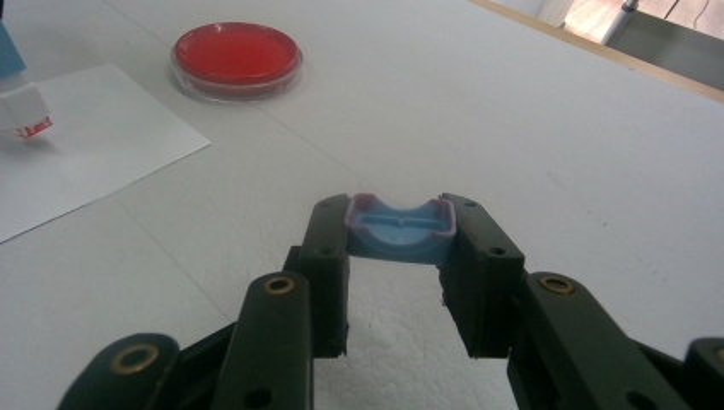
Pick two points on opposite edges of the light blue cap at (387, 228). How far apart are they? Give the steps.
Real size ≈ 2.3 cm
Opposite edges: (345, 225), (455, 233)
Apparent size = √((455 − 345)² + (233 − 225)²) = 110 px
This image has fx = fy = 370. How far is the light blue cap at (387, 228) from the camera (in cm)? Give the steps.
Distance from the camera = focal length × real size ÷ apparent size = 370 × 2.3 ÷ 110 = 7.7 cm
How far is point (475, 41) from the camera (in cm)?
32.5
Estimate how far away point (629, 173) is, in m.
0.227
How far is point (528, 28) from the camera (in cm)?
36.2
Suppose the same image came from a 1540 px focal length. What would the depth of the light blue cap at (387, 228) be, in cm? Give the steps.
Distance from the camera = focal length × real size ÷ apparent size = 1540 × 2.3 ÷ 110 = 32.2 cm
